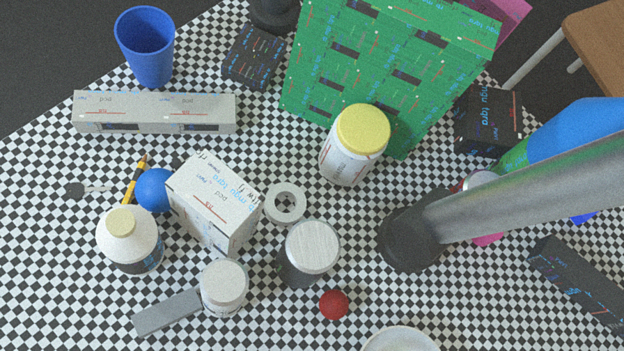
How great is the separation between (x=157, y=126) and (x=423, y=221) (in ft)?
1.256

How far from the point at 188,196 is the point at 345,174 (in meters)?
0.236

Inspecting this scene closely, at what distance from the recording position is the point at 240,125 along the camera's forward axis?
0.783m

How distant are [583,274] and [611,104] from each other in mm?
297

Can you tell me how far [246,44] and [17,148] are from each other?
349mm

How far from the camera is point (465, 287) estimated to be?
2.481ft

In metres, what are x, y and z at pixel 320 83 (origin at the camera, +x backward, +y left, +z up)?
(-0.703, -0.011, 0.123)

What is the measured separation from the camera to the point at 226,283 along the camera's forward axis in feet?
1.869

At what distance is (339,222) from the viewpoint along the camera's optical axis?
758 millimetres

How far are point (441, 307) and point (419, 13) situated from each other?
0.406 metres

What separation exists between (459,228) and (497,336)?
25.5 cm

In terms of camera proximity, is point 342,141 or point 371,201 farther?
point 371,201

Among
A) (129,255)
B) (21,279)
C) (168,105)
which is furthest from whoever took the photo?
(168,105)

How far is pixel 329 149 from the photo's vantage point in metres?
0.710

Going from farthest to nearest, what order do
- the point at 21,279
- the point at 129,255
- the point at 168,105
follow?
the point at 168,105
the point at 21,279
the point at 129,255

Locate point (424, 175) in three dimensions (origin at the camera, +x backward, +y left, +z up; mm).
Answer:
(-807, -172, -1)

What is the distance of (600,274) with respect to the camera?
2.488 ft

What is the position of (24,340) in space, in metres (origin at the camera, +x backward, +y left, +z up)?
(-0.637, 0.347, -0.198)

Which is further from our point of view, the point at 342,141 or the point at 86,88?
the point at 86,88

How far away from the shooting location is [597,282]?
0.753 meters

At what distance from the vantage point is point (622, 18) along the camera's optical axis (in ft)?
4.976

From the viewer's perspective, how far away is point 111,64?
1.695m
